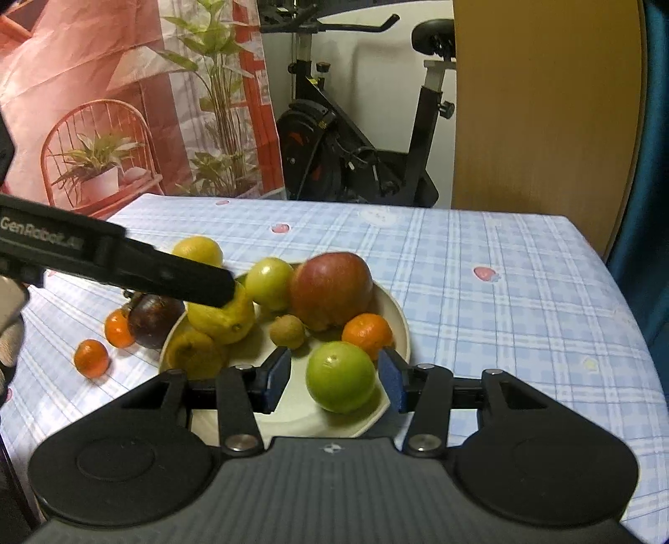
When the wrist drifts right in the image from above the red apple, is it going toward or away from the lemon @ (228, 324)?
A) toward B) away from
B)
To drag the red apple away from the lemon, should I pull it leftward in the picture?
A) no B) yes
A)
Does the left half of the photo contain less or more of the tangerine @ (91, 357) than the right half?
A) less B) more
B)
